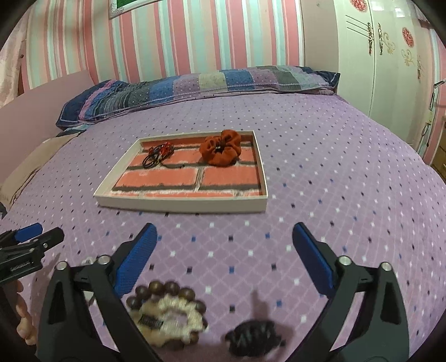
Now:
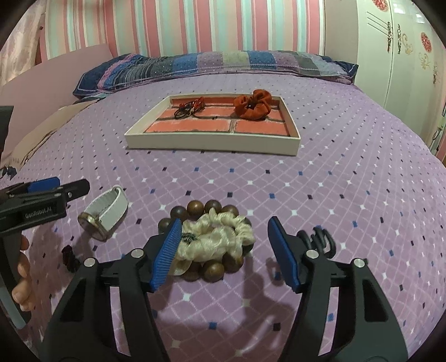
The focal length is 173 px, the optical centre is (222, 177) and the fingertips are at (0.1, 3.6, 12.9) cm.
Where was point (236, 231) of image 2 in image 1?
[187, 319]
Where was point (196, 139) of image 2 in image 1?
[158, 203]
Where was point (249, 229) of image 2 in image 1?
[199, 318]
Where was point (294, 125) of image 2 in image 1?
[263, 176]
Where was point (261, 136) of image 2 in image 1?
[224, 198]
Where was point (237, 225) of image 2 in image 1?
[189, 313]
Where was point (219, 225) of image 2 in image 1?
[173, 311]
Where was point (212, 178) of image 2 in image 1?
[174, 249]
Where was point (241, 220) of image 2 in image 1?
[193, 308]
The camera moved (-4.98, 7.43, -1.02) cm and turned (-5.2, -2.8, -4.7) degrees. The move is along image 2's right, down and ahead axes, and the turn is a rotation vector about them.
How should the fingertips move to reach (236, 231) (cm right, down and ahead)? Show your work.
In image 1: (187, 319)
Lens distortion: too large to triangulate
Depth ≈ 14.1 cm
Right of the camera ≈ 1.2 cm
Down from the camera ≈ 4.6 cm
From the fingertips = (right, down, depth) − fingertips = (1.2, 4.6, 14.1) − (0.1, 3.6, 12.9) = (1.1, 1.0, 1.2) cm
Is that point where the fingertips would close? maybe
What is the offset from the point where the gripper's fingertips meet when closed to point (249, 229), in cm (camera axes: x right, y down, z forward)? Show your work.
In image 1: (199, 318)
Lens distortion: too large to triangulate
Depth ≈ 14.2 cm
Right of the camera ≈ 2.3 cm
Down from the camera ≈ 4.5 cm
From the fingertips = (right, down, depth) − fingertips = (2.3, 4.5, 14.2) − (0.1, 3.6, 12.9) = (2.2, 0.9, 1.3) cm
Is that point where the fingertips would close? maybe
